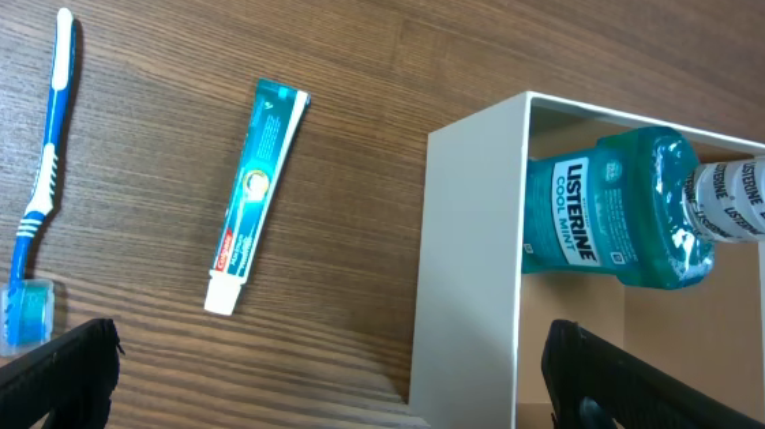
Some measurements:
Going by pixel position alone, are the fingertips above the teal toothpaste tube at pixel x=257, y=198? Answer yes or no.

No.

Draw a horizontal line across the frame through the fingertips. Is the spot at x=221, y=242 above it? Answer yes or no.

Yes.

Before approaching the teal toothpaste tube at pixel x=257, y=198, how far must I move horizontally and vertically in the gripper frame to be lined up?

44 millimeters left and 48 millimeters down.

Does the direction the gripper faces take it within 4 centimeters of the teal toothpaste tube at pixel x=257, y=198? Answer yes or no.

No.

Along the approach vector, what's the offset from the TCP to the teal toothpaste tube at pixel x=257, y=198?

157 millimeters.

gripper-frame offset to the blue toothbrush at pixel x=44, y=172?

154 millimeters left, 25 millimeters down and 143 millimeters forward.

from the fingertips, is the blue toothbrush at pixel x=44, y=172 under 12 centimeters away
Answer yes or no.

No.

